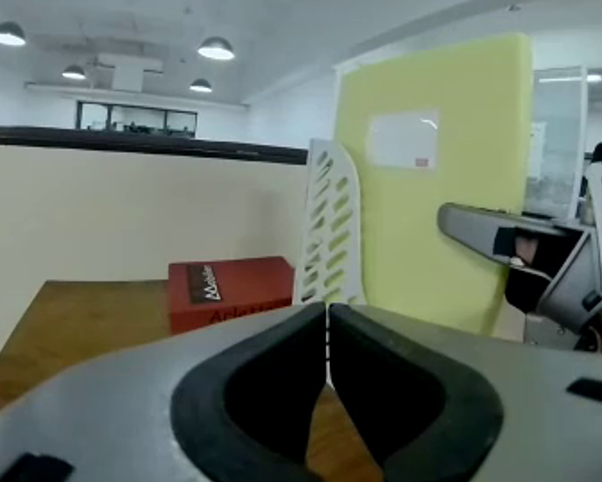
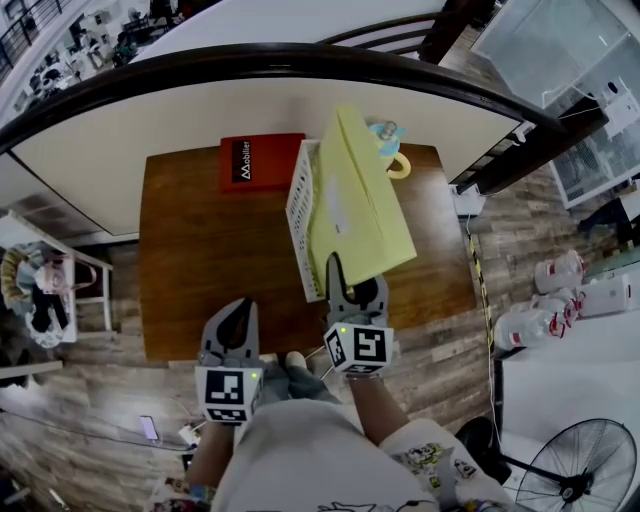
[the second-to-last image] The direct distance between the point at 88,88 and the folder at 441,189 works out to 703 cm.
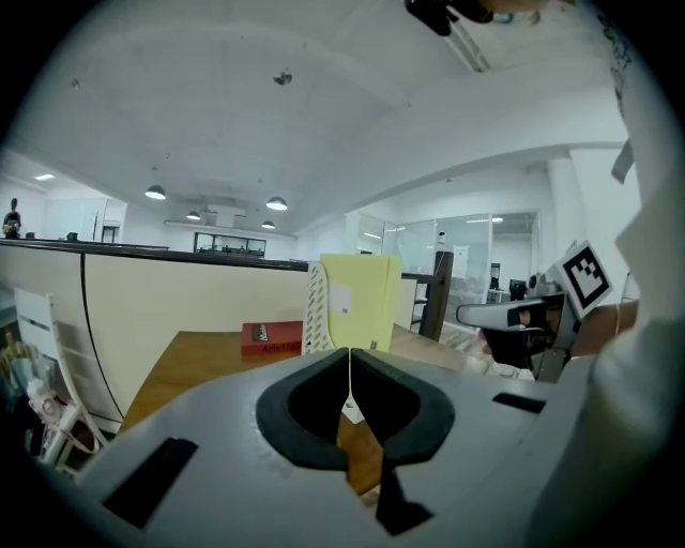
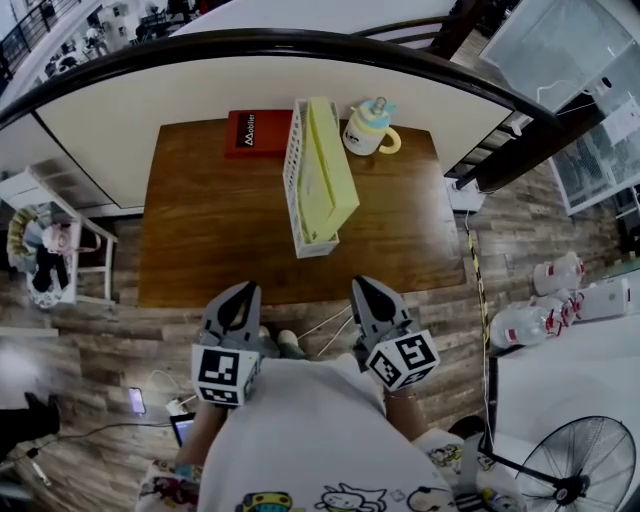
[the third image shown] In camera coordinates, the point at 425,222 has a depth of 365 cm.
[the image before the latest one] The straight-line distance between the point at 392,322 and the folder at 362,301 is 6 cm.
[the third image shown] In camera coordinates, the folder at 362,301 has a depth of 27 cm.
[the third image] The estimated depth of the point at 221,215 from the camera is 464 cm.
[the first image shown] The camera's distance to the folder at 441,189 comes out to 21 cm.
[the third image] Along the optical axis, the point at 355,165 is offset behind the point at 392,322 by 254 cm.
